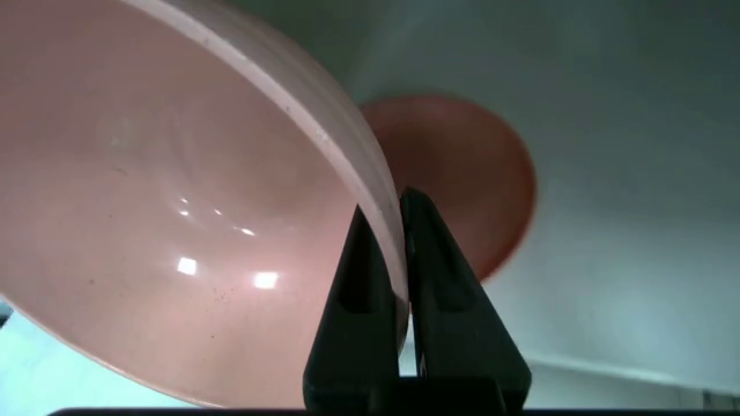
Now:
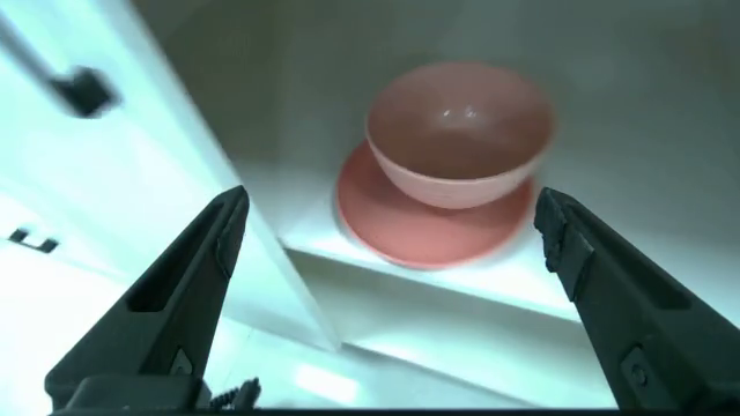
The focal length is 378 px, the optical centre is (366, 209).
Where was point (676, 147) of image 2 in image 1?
[728, 90]
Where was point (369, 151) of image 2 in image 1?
hidden
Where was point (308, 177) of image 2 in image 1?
hidden
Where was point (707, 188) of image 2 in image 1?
out of view
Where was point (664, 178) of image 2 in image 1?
[719, 141]
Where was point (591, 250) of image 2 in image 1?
on the gripper
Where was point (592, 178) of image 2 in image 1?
[609, 158]
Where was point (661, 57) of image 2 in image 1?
out of view
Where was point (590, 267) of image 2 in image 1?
on the gripper
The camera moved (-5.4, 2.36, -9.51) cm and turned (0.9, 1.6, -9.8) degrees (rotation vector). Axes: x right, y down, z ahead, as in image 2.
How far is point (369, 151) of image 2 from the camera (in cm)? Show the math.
Same point in image 1: hidden, so can't triangulate
Depth by eye ≈ 34.3 cm
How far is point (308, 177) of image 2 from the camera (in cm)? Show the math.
Same point in image 1: hidden, so can't triangulate
Depth by eye ≈ 36.3 cm
